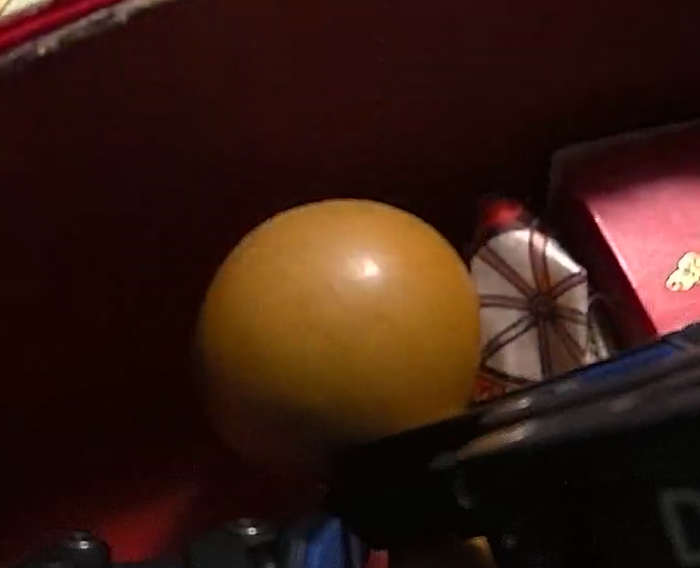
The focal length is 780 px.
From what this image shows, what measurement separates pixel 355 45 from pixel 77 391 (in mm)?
135

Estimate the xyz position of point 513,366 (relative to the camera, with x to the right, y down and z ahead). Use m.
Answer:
(0.039, 0.020, 0.181)

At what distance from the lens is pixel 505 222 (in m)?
0.19

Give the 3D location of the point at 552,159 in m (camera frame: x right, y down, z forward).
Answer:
(0.059, -0.037, 0.222)

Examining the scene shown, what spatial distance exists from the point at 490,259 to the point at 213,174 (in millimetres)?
69

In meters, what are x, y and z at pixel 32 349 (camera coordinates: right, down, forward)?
(-0.089, 0.017, 0.201)

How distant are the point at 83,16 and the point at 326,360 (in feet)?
0.24

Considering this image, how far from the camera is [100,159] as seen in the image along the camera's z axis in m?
0.15

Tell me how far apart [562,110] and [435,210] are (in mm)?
46

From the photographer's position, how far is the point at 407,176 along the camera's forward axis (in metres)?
0.20

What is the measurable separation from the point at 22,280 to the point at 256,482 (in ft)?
0.28

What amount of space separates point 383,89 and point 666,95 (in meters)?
0.10

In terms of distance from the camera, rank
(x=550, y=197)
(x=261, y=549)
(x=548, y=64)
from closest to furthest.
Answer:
1. (x=261, y=549)
2. (x=548, y=64)
3. (x=550, y=197)

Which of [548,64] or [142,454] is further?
[142,454]

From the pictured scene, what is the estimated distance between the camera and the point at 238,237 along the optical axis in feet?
0.65

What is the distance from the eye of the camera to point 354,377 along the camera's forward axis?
0.13 meters

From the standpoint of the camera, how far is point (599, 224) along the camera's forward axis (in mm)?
196

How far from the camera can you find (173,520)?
0.21 meters

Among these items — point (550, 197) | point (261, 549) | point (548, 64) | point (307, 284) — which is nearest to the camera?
point (261, 549)

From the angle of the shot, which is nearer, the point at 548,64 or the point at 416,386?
the point at 416,386

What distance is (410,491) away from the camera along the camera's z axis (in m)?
0.11

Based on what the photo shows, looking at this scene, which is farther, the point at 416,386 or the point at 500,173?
the point at 500,173

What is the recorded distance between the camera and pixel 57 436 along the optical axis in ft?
0.73
